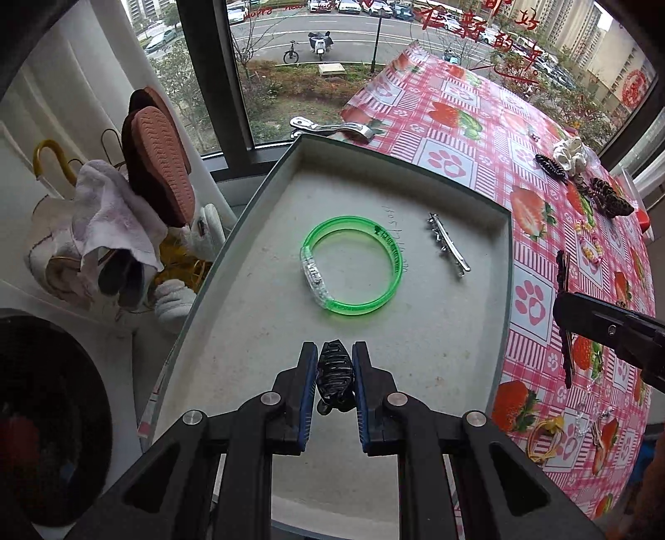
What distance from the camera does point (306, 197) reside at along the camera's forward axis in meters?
0.22

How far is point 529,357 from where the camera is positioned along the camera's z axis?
18.1cm

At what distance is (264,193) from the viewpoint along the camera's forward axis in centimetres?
18.7

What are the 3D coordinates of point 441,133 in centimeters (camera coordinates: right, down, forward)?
(13.8, -19.5, 27.2)

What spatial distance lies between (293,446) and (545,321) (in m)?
0.26

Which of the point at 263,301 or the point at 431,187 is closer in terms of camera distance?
the point at 263,301

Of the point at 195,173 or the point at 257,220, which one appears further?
the point at 195,173

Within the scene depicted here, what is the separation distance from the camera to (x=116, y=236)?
261 millimetres

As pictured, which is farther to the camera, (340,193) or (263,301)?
(340,193)

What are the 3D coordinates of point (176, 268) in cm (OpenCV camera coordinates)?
(-45.3, -4.2, 62.8)

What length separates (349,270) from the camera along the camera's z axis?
19.5cm

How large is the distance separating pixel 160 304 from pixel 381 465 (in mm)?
577

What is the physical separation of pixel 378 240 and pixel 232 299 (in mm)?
125

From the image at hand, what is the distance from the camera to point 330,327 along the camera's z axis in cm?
18.0

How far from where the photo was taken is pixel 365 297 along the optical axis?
0.19m

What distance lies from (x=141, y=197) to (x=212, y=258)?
0.34 metres

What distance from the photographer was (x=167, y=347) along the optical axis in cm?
67.9

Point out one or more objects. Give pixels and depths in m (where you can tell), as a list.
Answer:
- grey tray [415,357]: 0.176 m
- green bangle [353,266]
- silver hair clip [448,245]: 0.199 m
